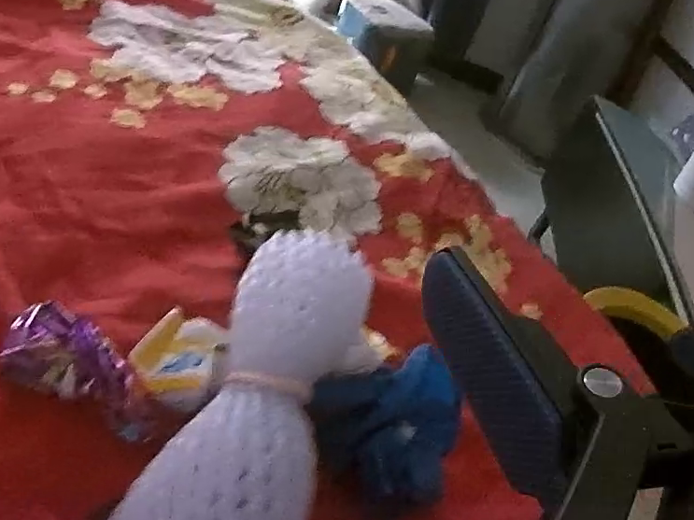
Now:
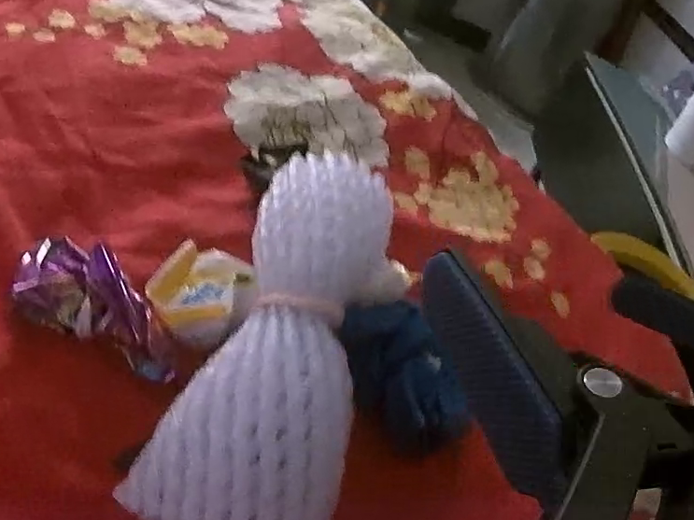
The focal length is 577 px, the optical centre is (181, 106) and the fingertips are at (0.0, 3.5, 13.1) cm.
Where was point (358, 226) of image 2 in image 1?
[332, 305]
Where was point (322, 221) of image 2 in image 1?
[296, 301]
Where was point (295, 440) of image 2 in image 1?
[255, 510]
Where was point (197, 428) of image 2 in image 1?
[164, 493]
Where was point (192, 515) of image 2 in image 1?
out of view
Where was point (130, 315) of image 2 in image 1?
[110, 382]
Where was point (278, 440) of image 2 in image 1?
[239, 509]
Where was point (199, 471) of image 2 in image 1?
out of view
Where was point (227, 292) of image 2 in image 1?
[206, 361]
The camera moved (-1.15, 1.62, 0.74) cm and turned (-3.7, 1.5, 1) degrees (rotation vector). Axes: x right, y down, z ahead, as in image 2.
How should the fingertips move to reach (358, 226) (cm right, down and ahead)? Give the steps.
Same point in image 1: (332, 305)
Lens distortion: noticeable, but triangulation still works here
With the camera's turn undone = (332, 305) rotated by (3.7, -1.5, -1) degrees = (316, 261)
Shift in x = 316 - 358 = -42 px
Pixels from centre = 316 - 181 = 135 px
Depth = (focal length · move right - pixels from centre · move ahead) / shift = (577 · (-1.15) - 135 · 0.74) / (-42) = (-663.55 - 99.9) / (-42) = -763.45 / (-42) = 18.2 cm
Right of the camera ≈ 5.8 cm
Down from the camera ≈ 4.0 cm
From the fingertips = (right, down, depth) - fingertips = (5.8, 4.0, 18.2) - (0.0, 3.5, 13.1) = (5.8, 0.5, 5.1) cm
Between the fingers? no
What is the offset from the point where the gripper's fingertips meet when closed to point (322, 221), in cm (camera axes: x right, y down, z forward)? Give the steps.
Same point in image 1: (296, 301)
Lens distortion: small
With the camera's turn undone = (296, 301) rotated by (3.7, -1.5, -1) degrees = (281, 258)
Shift in x = 281 - 322 = -41 px
Pixels from centre = 281 - 181 = 100 px
Depth = (focal length · move right - pixels from centre · move ahead) / shift = (577 · (-1.15) - 100 · 0.74) / (-41) = (-663.55 - 74) / (-41) = -737.55 / (-41) = 18.0 cm
Right of the camera ≈ 4.6 cm
Down from the camera ≈ 3.7 cm
From the fingertips = (right, down, depth) - fingertips = (4.6, 3.7, 18.0) - (0.0, 3.5, 13.1) = (4.6, 0.2, 4.9) cm
Between the fingers? no
